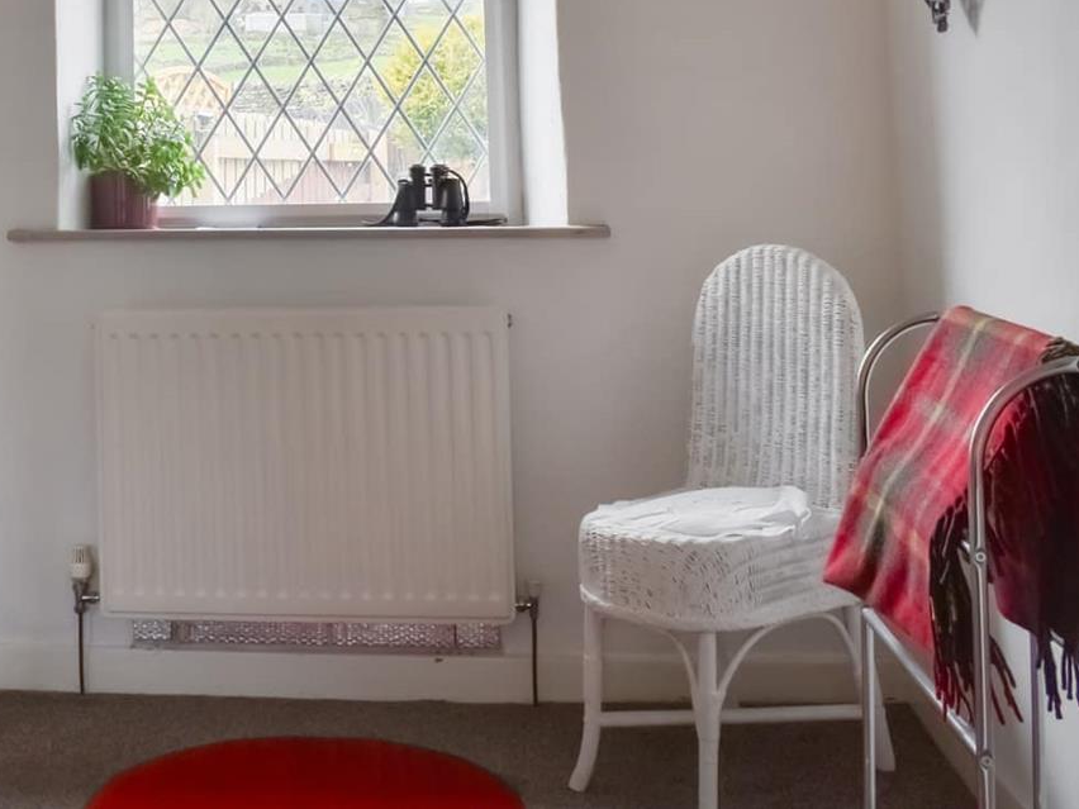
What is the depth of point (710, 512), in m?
1.67
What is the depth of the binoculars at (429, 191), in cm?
229.1
